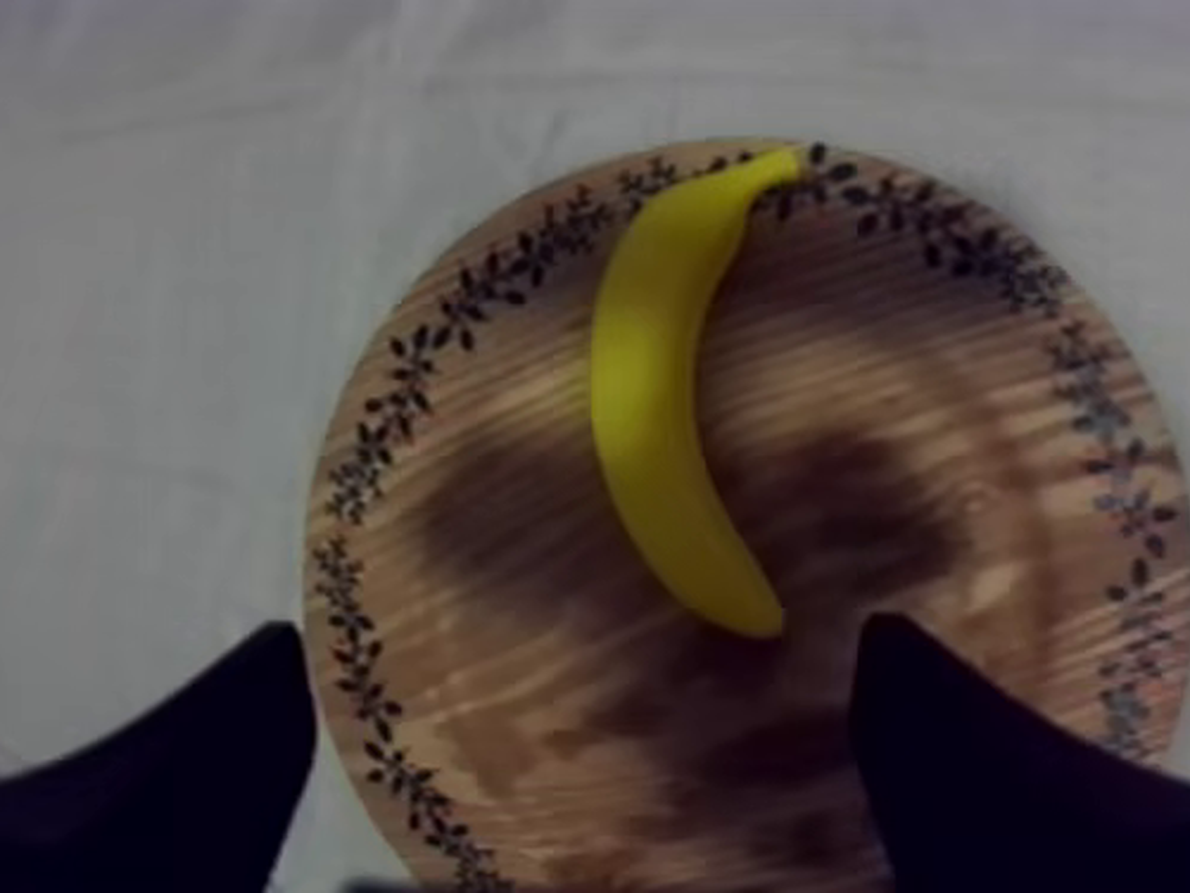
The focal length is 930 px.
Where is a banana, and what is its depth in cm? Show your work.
Pixel: (668, 390)
Opposite edges: (680, 602), (702, 175)
Size in pixels = √((702 - 680)² + (602 - 175)²) = 428 px
Actual size ≈ 13.0 cm
Depth = focal length · actual size / size in pixels = 930 · 13.0 / 428 = 28.2 cm
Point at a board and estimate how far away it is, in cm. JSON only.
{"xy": [937, 454], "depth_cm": 27.6}
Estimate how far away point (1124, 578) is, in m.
0.253
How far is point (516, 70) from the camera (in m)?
0.317
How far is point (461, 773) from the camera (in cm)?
31.6
